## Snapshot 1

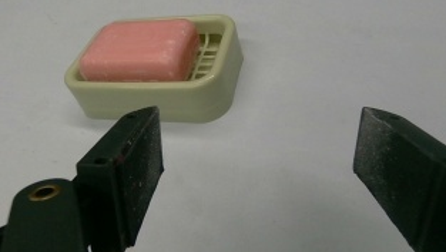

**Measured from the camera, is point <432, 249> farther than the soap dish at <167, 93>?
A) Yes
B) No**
B

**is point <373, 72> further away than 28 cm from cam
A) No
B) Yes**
A

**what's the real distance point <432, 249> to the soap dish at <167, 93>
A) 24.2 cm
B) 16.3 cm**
B

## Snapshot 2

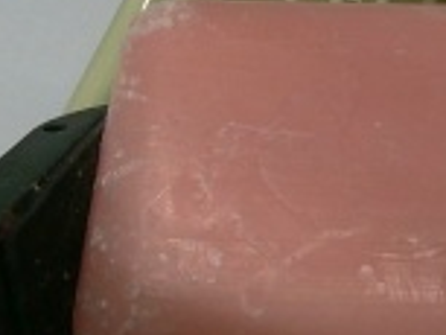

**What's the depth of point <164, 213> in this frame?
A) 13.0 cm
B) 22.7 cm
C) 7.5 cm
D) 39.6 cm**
C

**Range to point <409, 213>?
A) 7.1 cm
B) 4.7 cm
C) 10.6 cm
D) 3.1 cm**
A

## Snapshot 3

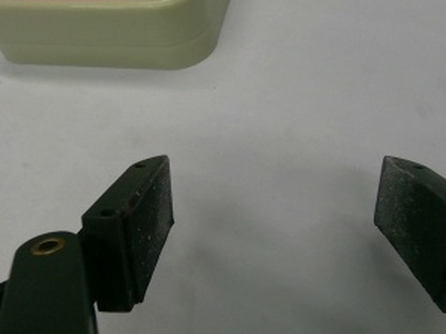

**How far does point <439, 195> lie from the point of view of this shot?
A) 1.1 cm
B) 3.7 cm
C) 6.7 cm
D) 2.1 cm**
C

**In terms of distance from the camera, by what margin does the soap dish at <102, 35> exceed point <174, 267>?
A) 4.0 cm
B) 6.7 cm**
A

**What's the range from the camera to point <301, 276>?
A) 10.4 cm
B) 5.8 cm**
A

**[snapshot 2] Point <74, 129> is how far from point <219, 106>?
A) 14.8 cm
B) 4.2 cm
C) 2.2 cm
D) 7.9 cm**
C

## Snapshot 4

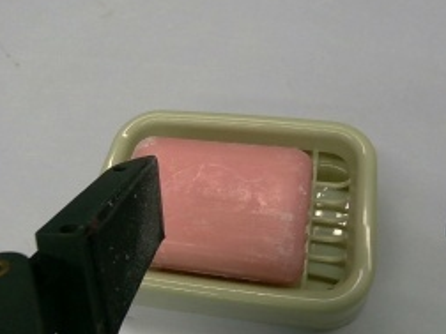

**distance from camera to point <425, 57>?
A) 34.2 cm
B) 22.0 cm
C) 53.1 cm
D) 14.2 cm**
B

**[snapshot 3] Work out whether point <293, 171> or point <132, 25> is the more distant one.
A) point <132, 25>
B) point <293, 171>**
A

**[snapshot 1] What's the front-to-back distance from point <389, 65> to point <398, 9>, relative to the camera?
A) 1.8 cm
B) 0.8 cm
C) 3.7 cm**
C

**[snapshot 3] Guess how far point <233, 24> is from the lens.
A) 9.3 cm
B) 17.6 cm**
B

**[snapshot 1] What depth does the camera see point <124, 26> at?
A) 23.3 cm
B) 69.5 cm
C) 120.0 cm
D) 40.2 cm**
A

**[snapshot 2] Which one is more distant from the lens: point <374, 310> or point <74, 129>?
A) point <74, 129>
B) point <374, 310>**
A

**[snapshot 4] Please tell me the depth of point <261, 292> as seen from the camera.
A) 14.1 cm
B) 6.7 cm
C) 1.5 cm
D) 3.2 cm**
A

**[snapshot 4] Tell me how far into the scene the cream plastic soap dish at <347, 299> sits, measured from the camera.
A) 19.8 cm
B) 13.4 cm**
B

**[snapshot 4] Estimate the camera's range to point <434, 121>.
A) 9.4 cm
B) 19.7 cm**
B

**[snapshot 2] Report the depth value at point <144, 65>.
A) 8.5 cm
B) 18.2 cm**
A

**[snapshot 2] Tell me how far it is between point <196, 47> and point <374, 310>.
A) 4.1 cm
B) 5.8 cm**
A

